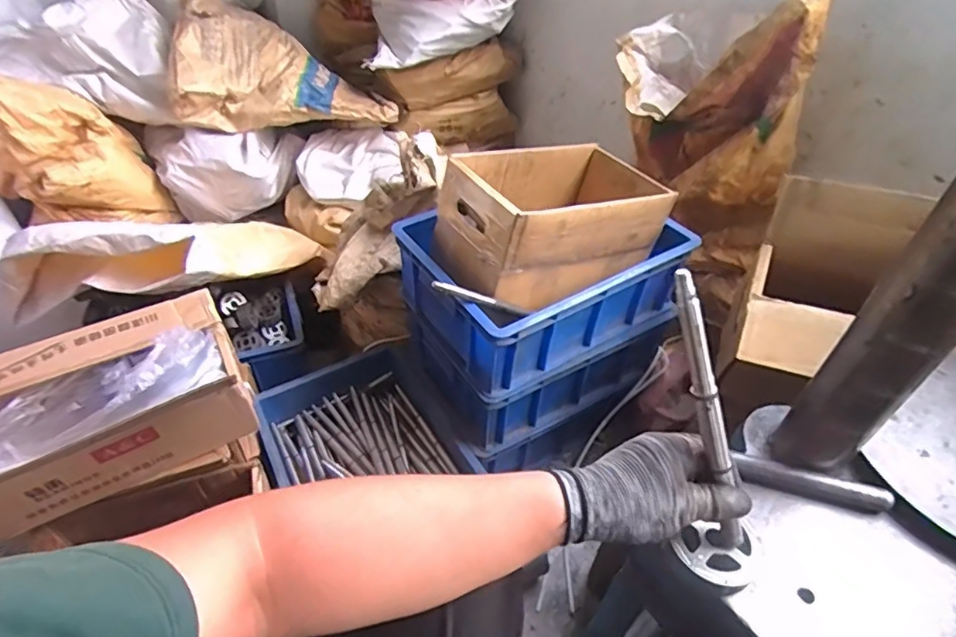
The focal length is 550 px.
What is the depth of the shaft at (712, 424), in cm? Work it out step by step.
Endpoints: (680, 269), (738, 545)
Actual size ~ 21.6 cm
Apparent size = sqrt((738 - 680)**2 + (545 - 269)**2) = 282 px
Depth = focal length * actual size / apparent size = 550 * 21.6 / 282 = 42.1 cm
